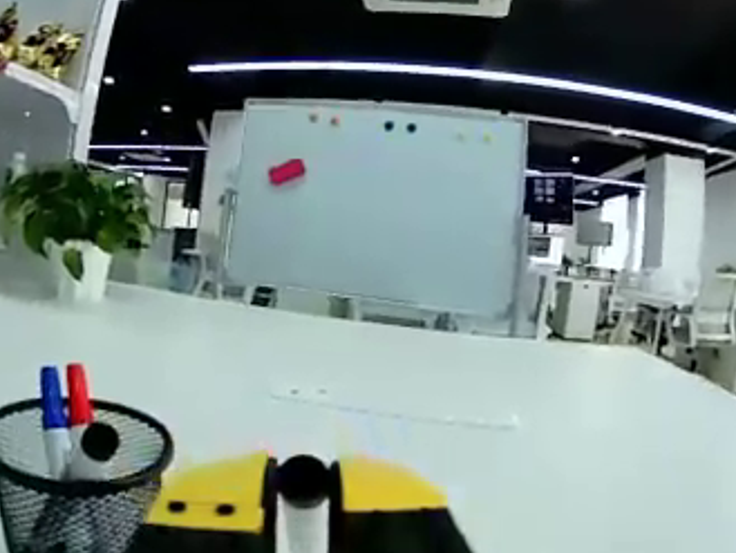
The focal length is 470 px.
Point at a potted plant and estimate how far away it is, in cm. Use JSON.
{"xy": [72, 222], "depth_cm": 87.5}
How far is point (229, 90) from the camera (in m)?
5.175
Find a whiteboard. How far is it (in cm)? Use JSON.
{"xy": [383, 207], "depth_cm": 137.0}
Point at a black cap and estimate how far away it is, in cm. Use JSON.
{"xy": [303, 477], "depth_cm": 10.7}
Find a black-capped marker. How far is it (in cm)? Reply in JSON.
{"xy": [99, 446], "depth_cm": 13.7}
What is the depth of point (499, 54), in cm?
365.1
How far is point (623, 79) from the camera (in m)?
3.469
